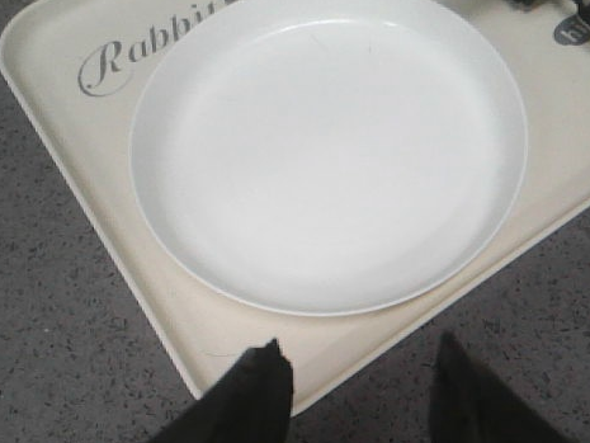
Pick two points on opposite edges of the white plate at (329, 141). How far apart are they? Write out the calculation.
True size ≈ 18.4 cm
Edges: (131, 147), (525, 147)
Size in pixels = 525 − 131 = 394 px
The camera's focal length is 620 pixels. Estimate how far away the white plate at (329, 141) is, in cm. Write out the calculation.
Distance = focal length × true size ÷ size in pixels = 620 × 18.4 ÷ 394 = 29.0 cm
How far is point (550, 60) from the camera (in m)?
0.33
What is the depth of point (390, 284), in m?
0.28
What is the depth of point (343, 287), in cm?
27.7
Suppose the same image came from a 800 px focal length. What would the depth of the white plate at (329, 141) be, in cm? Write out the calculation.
Distance = focal length × true size ÷ size in pixels = 800 × 18.4 ÷ 394 = 37.4 cm
